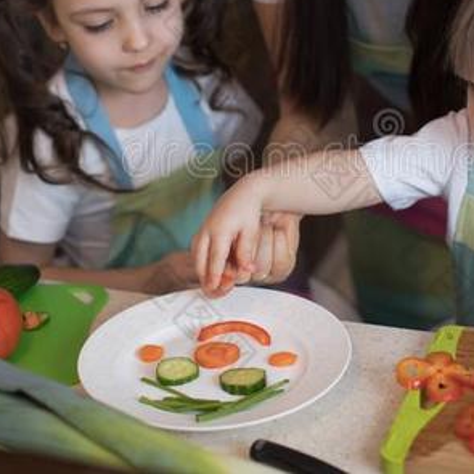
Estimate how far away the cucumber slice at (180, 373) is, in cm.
116.9
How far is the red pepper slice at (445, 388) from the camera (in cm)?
109.5
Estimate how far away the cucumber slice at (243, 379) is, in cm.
114.1
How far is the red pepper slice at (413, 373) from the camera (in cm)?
112.1
